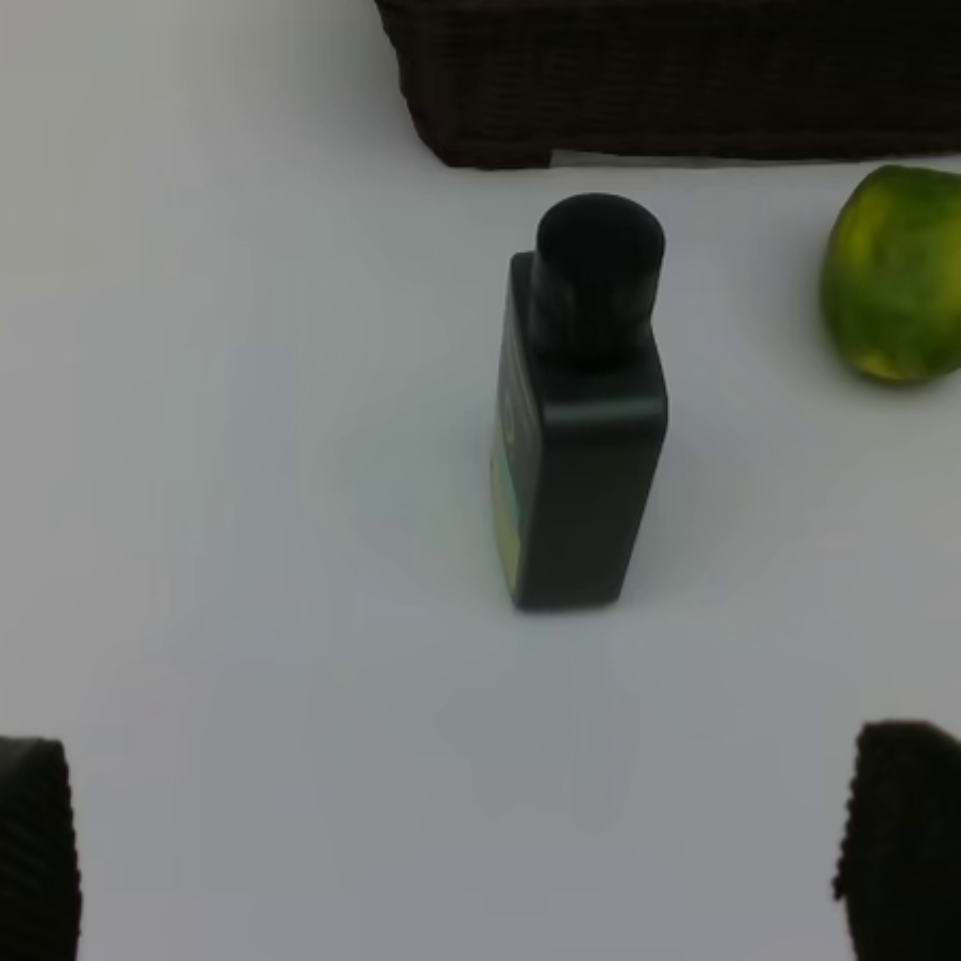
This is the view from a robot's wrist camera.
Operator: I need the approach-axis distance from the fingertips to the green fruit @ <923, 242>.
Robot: 32.5 cm
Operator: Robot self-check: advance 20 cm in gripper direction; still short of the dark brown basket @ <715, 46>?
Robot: yes
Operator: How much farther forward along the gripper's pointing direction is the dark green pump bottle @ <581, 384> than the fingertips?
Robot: 21.3 cm
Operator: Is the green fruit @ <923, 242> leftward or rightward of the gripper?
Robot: right
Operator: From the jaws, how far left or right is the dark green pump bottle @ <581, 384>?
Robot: 3.8 cm right
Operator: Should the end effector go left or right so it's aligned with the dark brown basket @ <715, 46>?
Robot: right
